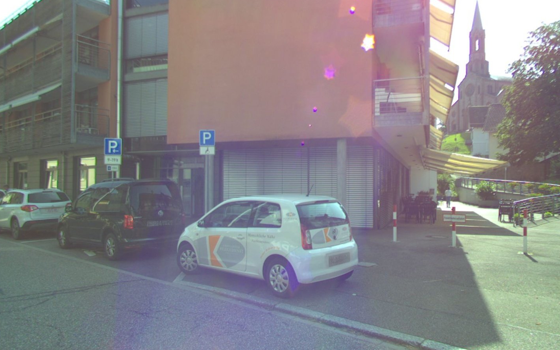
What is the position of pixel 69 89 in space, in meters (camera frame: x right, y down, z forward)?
(-8.94, -3.54, 16.84)

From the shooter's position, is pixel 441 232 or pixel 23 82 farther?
pixel 23 82

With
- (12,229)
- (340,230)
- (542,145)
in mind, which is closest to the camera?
(340,230)

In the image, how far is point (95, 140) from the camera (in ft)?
57.3

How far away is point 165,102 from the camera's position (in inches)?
685

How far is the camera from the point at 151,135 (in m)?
17.5

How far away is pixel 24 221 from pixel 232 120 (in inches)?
283

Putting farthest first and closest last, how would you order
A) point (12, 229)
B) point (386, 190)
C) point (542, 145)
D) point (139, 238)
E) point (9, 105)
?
point (542, 145) → point (9, 105) → point (386, 190) → point (12, 229) → point (139, 238)

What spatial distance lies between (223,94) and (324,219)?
8.55m

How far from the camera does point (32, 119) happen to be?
77.9ft

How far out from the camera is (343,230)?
6061 millimetres

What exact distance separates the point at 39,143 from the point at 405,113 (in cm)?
1697

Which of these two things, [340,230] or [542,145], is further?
[542,145]

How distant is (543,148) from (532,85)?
6552mm

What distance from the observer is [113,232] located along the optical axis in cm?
938

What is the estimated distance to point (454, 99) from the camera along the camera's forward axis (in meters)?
15.6

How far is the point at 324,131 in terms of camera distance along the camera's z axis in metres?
12.1

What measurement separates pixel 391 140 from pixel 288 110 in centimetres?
457

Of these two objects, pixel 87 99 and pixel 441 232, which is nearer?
pixel 441 232

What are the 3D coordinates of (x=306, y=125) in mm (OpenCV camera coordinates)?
(842, -1518, 12271)

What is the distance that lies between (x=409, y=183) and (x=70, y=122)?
24.4m

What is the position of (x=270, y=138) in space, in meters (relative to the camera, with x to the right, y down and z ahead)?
(-0.30, -1.14, 12.69)

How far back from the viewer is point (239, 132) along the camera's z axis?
13130 millimetres
